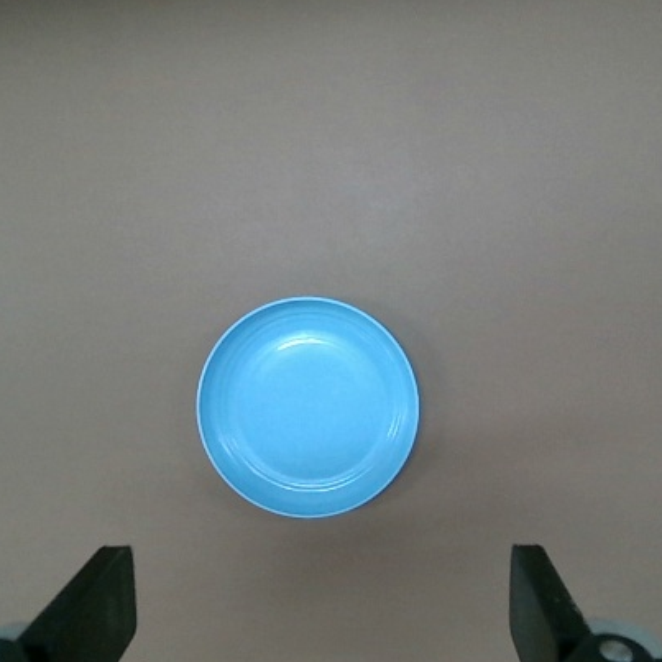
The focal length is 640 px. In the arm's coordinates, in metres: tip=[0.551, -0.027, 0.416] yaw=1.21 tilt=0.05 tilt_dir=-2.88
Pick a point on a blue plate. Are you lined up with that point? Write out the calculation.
Blue plate: pixel (306, 401)
Where the gripper would land: (367, 363)
Offset right in the picture: about -0.056 m
Offset up in the picture: about -0.034 m
Picture right, in the arm's axes = (cos(yaw), sin(yaw)) = (cos(1.21), sin(1.21)) = (0.353, 0.936)
Picture up, in the arm's axes = (-sin(yaw), cos(yaw)) = (-0.936, 0.353)
Move = offset right * picture right + offset up * picture up = -0.056 * (0.353, 0.936) + (-0.034) * (-0.936, 0.353) = (0.012, -0.064) m
New position = tip + move = (0.551, -0.027) + (0.012, -0.064) = (0.563, -0.091) m
Length of the move = sqrt(0.012^2 + (-0.064)^2) = 0.065 m
Lined up (within 0.02 m)? 0.065 >= 0.02, so no
